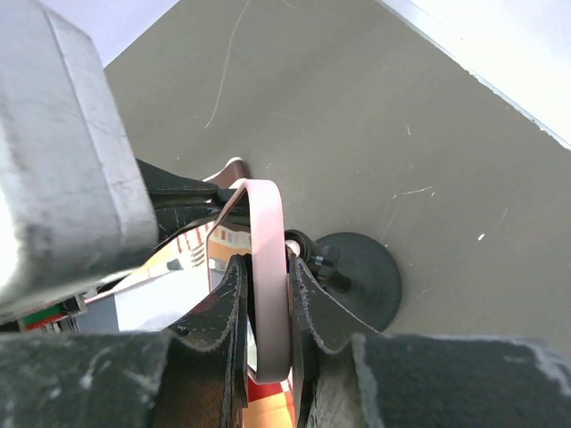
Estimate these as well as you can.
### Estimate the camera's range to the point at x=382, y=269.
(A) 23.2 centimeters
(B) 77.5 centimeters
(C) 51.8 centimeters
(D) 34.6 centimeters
D

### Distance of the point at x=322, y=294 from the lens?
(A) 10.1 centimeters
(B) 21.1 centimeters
A

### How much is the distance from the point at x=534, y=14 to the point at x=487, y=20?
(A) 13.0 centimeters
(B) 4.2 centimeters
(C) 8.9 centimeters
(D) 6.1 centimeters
B

